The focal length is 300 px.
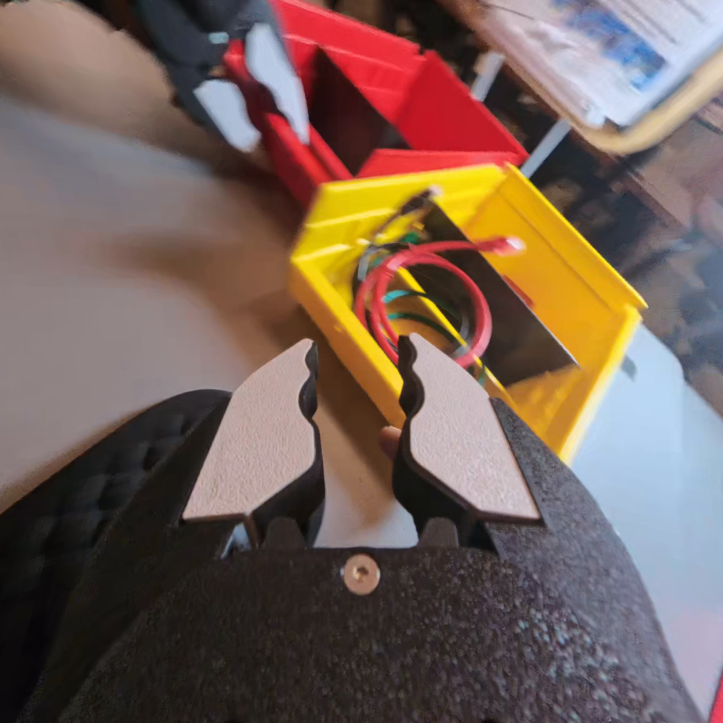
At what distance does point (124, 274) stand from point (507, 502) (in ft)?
0.88

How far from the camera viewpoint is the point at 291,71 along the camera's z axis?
0.861ft

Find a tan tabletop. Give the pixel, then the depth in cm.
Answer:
[117, 234], 22.9 cm

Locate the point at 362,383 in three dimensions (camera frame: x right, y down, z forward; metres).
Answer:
(0.000, 0.017, 0.233)

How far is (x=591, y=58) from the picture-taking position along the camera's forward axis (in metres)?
0.37

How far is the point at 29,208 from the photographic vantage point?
0.692ft

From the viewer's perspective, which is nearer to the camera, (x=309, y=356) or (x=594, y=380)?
(x=309, y=356)

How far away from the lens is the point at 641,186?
1198 mm

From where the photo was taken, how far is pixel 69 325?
0.621ft

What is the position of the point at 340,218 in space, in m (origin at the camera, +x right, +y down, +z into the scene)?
(-0.015, -0.102, 0.217)

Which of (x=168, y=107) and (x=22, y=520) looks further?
(x=168, y=107)

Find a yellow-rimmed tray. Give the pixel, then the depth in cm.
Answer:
(637, 134), 37.1 cm

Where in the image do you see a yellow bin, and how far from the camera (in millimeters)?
(567, 293), 351 millimeters

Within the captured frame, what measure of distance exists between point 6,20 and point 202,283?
322 millimetres

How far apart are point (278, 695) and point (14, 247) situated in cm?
29.0

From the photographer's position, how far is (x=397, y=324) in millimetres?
302

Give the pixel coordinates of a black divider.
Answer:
[508, 312]

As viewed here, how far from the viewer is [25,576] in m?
0.12

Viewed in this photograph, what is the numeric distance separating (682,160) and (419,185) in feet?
8.89

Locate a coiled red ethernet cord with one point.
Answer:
(481, 308)

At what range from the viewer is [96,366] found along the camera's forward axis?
0.18 meters
